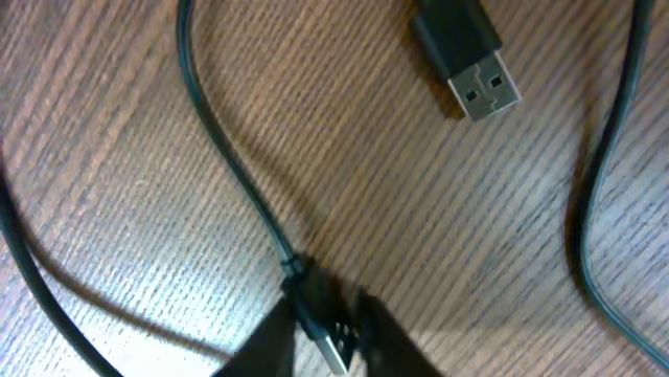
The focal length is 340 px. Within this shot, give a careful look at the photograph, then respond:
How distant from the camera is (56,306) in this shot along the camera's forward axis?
97 mm

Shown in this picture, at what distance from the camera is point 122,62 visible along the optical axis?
87mm

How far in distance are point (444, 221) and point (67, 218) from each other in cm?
10.5

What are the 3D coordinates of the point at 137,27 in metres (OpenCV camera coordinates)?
(-0.049, -0.041, 0.085)

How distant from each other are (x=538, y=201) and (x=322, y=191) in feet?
0.192

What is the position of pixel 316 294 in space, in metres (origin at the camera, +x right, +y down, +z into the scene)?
(-0.004, 0.030, 0.095)

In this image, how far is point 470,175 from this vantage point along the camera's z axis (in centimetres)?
9.0

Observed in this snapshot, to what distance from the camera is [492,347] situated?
0.099m

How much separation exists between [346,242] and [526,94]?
6.1 centimetres

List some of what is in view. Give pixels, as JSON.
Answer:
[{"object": "dark cable", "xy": [226, 157]}]

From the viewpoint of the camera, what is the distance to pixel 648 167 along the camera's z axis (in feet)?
0.292

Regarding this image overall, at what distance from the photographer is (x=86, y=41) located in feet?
0.282

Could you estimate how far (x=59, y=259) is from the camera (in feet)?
0.316

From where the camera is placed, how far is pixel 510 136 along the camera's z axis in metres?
0.088

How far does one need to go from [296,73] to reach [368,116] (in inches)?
0.85
